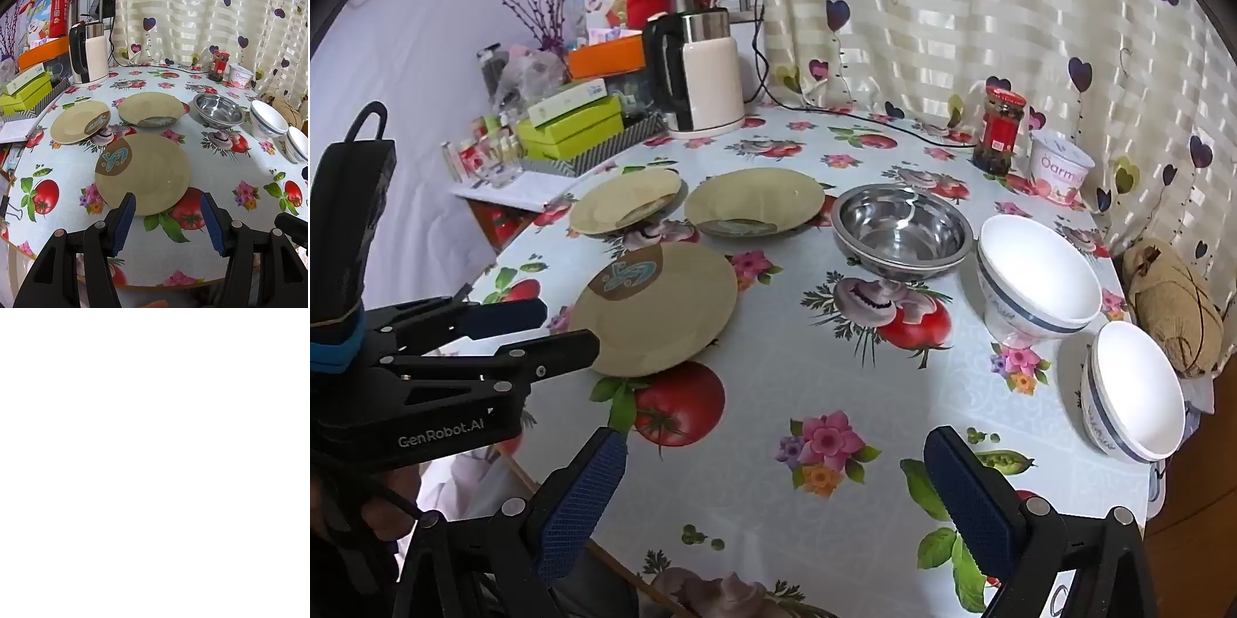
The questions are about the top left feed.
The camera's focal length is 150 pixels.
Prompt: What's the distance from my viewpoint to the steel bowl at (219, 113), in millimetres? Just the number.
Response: 336

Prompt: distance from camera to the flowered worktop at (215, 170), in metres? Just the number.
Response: 0.234

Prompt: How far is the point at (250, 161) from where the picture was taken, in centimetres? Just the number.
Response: 24.8

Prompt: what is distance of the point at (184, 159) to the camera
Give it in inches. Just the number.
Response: 9.1

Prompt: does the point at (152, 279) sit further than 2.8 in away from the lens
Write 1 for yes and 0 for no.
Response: 1

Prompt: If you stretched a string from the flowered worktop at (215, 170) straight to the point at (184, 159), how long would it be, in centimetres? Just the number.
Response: 6.1

